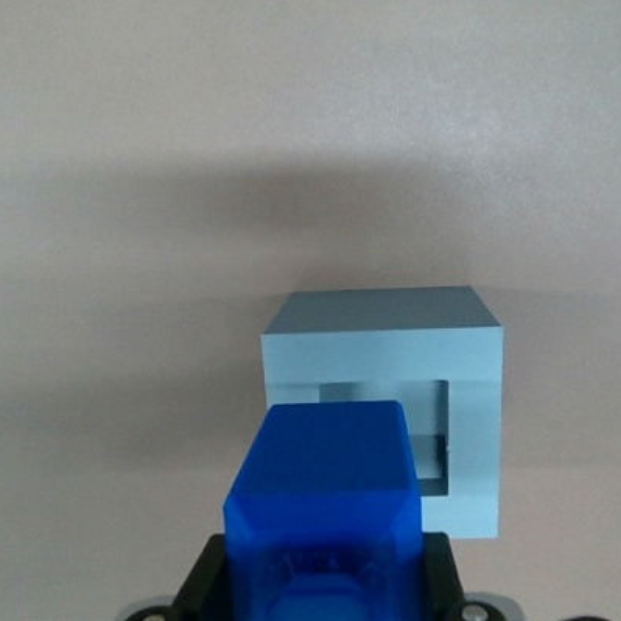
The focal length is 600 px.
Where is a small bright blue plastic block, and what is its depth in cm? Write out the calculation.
Location: (322, 537)
Edge pixels: (224, 546), (422, 537)
Apparent size = sqrt((422 - 224)**2 + (546 - 537)**2) = 198 px
True size ~ 4.7 cm
Distance from the camera = focal length * true size / apparent size = 600 * 4.7 / 198 = 14.2 cm
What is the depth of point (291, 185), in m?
0.288
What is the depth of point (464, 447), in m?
0.237
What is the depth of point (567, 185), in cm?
28.6
